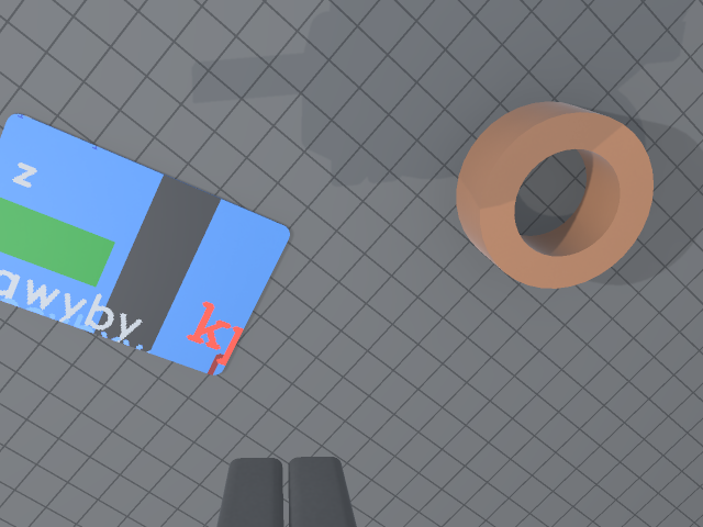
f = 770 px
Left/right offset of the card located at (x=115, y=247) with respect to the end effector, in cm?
Left 4.8 cm

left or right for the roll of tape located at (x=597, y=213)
Right

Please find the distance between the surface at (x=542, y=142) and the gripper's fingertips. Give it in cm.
Roughly 13.2 cm

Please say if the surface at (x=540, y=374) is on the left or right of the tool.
Right

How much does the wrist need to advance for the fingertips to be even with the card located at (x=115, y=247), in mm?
Roughly 105 mm

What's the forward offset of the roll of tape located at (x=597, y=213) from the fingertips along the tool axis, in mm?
Roughly 116 mm

